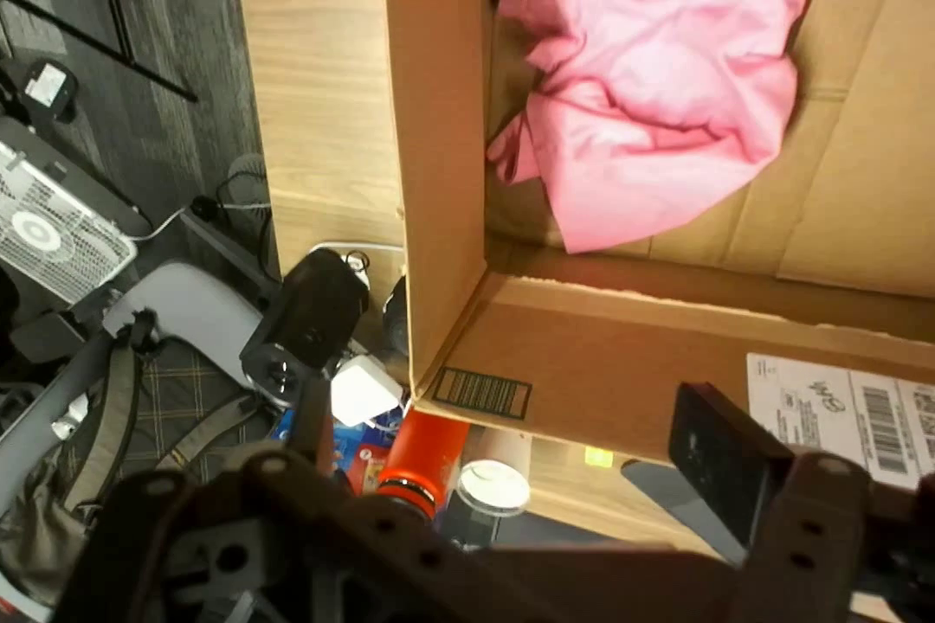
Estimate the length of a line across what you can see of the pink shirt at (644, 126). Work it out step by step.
Real size ≈ 22.8 cm
Edges: (506, 126), (785, 126)
Size in the image = 785 - 506 = 279 px
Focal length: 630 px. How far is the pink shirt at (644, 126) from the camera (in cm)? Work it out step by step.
Distance = focal length × real size / size in the image = 630 × 22.8 / 279 = 51.5 cm
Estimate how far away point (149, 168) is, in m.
1.907
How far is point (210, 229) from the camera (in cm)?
182.5
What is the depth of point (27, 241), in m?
2.142
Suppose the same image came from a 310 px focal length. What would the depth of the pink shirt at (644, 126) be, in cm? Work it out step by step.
Distance = focal length × real size / size in the image = 310 × 22.8 / 279 = 25.3 cm
